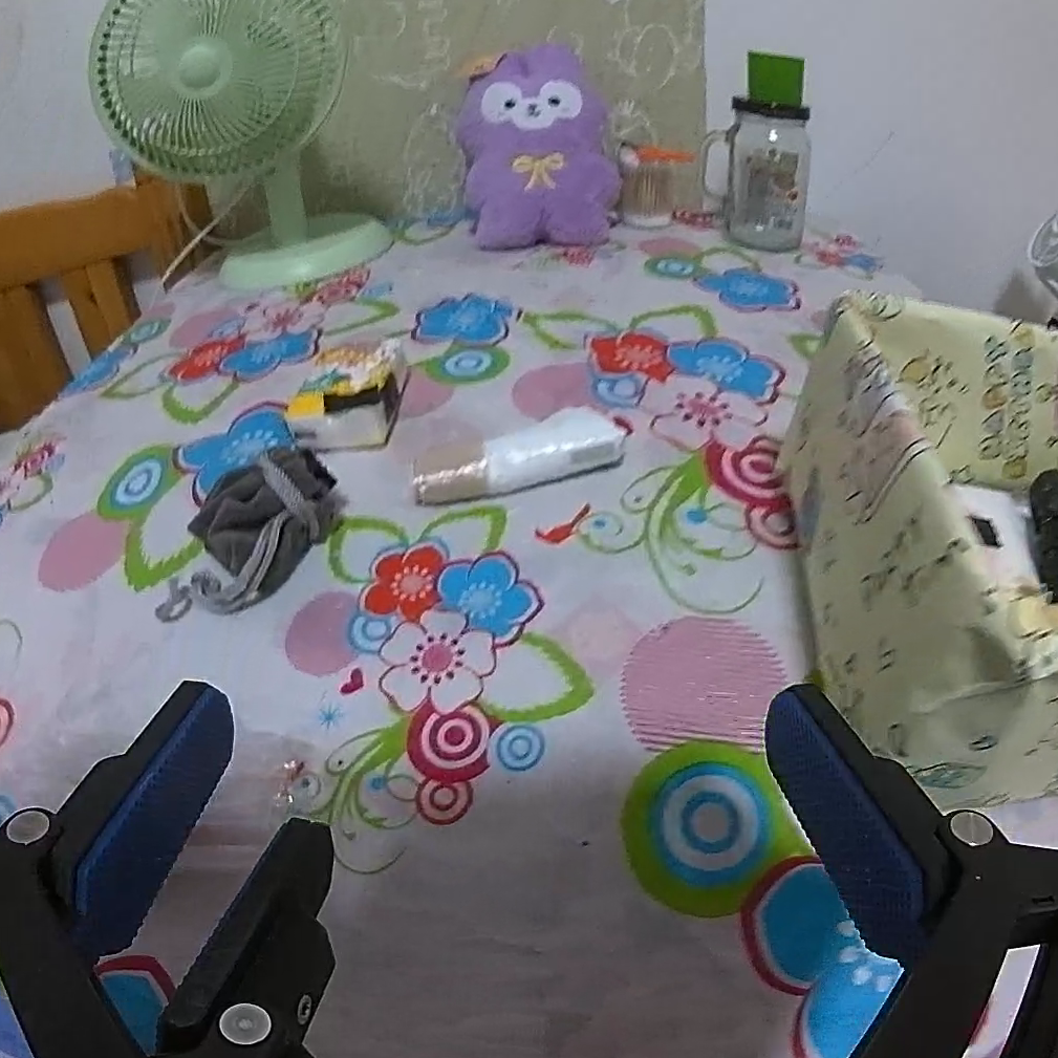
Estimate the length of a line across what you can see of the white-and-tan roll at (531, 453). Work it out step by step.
Actual size ≈ 9.7 cm
Edges: (411, 484), (625, 429)
Apparent size = √((625 - 411)² + (484 - 429)²) = 221 px
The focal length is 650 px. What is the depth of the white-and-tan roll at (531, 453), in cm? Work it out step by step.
Depth = focal length · actual size / apparent size = 650 · 9.7 / 221 = 28.5 cm
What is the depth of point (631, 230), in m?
0.57
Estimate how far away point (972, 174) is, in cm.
54.3
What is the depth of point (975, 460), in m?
0.22
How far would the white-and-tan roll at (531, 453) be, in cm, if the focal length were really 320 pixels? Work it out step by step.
Depth = focal length · actual size / apparent size = 320 · 9.7 / 221 = 14.0 cm
